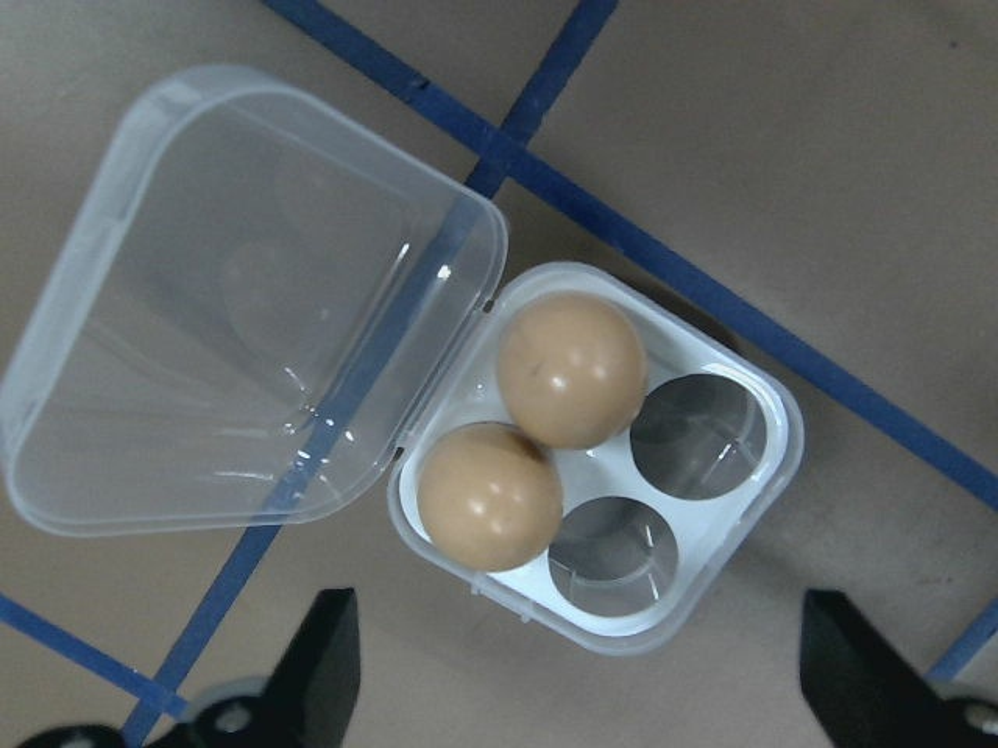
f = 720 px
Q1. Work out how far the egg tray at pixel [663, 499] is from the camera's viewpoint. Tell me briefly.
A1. Depth: 22.1 cm.

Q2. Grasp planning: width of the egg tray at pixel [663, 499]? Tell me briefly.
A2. Around 10.2 cm, I'd say.

